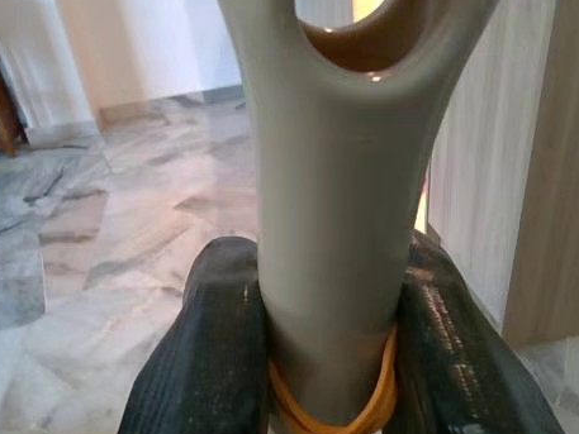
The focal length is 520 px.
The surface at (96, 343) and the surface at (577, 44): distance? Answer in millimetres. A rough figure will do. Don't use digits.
One thousand one hundred forty-nine millimetres
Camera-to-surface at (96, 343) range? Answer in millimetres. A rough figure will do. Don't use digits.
One thousand two hundred thirty-five millimetres
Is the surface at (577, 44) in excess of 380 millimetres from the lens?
Yes
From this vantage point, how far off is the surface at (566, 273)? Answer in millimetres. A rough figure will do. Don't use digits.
Nine hundred eighty-seven millimetres
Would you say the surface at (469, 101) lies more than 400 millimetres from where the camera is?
Yes
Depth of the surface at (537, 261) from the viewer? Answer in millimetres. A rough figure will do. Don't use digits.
Nine hundred fifty-six millimetres
